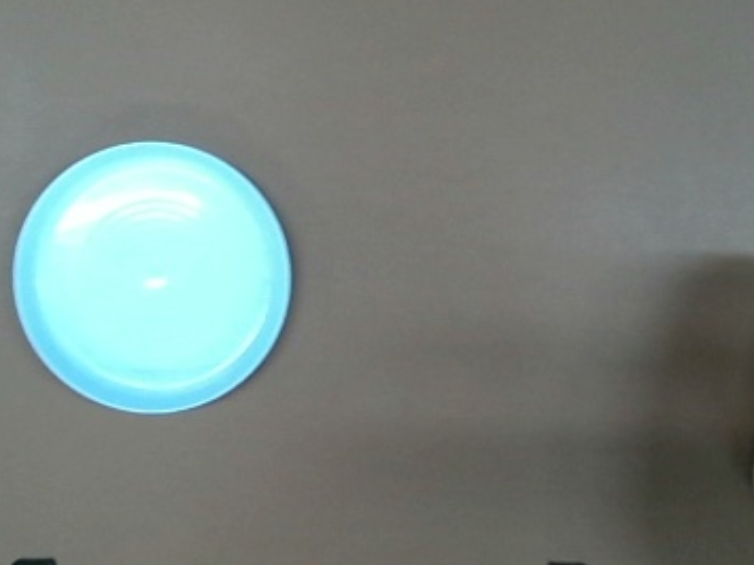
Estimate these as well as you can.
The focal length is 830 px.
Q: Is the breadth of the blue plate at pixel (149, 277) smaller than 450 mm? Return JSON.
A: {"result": true}
